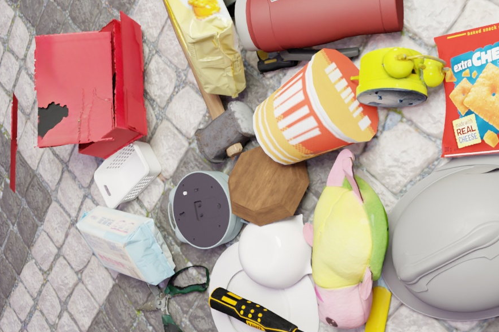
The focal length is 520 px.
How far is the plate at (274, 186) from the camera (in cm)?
74.5
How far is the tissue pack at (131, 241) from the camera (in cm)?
90.9
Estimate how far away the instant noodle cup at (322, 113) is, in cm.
67.6
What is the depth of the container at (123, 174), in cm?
92.9
